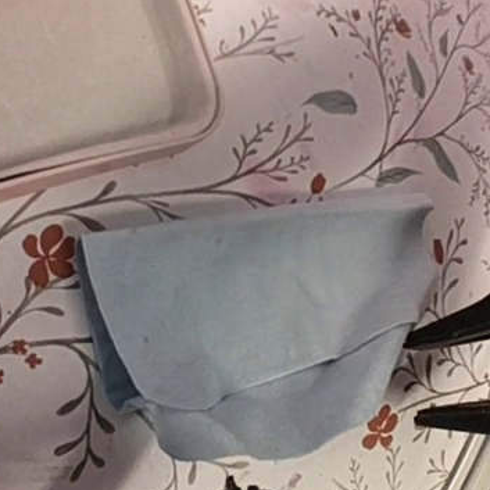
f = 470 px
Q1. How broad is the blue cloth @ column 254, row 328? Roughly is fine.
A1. In reality, the blue cloth @ column 254, row 328 is 8cm wide.

